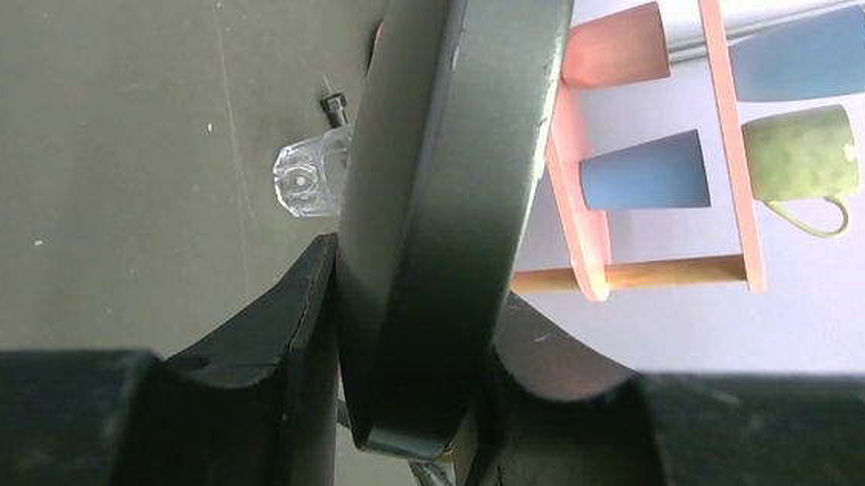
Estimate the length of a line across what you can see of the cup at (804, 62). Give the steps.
Real size ≈ 7.3 cm
Edge pixels: (797, 20), (810, 98)
Apparent size = √((810 - 797)² + (98 - 20)²) = 79 px
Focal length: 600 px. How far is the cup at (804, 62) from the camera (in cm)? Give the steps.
Depth = focal length × real size / apparent size = 600 × 7.3 / 79 = 55.4 cm
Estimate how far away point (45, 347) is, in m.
0.326
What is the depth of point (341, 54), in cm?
65.1
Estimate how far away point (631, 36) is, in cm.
63.2
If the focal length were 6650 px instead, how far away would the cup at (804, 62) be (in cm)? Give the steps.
Depth = focal length × real size / apparent size = 6650 × 7.3 / 79 = 614.5 cm
